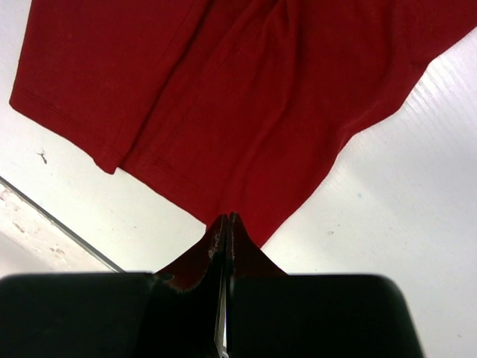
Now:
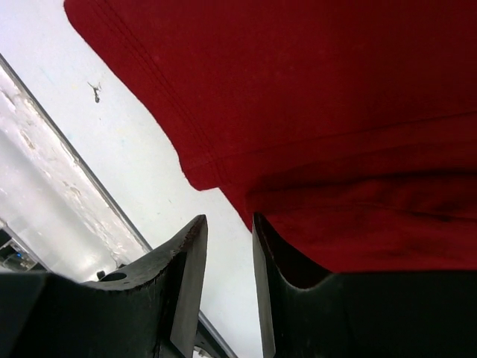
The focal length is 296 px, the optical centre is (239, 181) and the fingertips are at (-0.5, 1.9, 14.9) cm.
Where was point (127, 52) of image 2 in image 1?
[44, 110]
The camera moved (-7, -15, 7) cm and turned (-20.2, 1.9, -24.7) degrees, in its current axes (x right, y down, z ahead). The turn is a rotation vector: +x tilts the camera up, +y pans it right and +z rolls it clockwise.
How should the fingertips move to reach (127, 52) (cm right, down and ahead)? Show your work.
Match in image 1: (44, 110)
Lens distortion: small
Without the rotation = (44, 110) rotated by (20.2, -1.9, 24.7) degrees = (68, -123)
Parallax in y = -123 - 52 = -175 px
Pixels from centre = -123 - 181 = -304 px
Depth = (focal length × move down - pixels from centre × move ahead) / parallax = (296 × (-15) - (-304) × 7) / (-175) = (-4440 - (-2128)) / (-175) = -2312 / (-175) = 13.2 cm
Right of the camera = (x - centre x) × depth / focal length = (127 - 239) × 13.2 / 296 = -5.0 cm
Down from the camera = (y - centre y) × depth / focal length = (52 - 181) × 13.2 / 296 = -5.8 cm
From the fingertips = (right, down, depth) - fingertips = (-5.0, -5.8, 13.2) - (-0.5, 1.9, 14.9) = (-4.5, -7.7, -1.7) cm
Between the fingers? no
